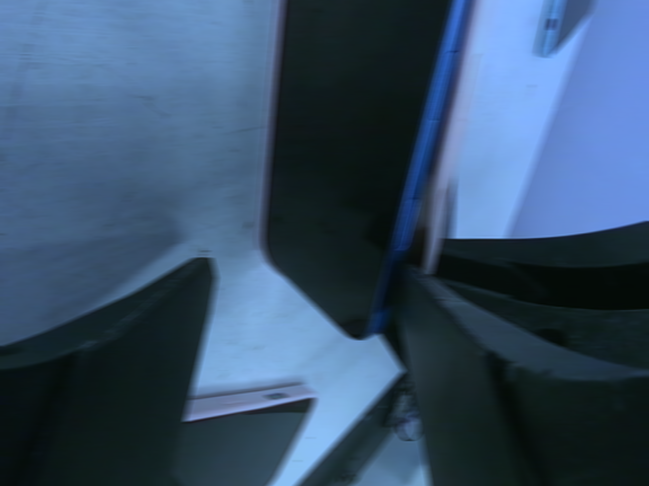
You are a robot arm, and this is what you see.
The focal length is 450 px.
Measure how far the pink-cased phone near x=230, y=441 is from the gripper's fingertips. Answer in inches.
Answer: 5.0
